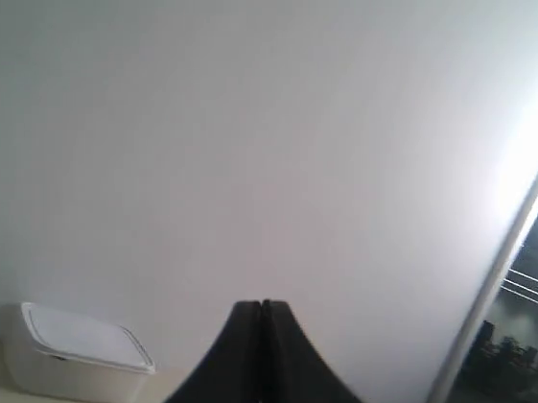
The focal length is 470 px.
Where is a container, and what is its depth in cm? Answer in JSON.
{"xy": [71, 355], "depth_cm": 60.0}
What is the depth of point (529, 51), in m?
1.08
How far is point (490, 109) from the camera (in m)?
1.08
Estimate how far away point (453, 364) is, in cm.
137.5
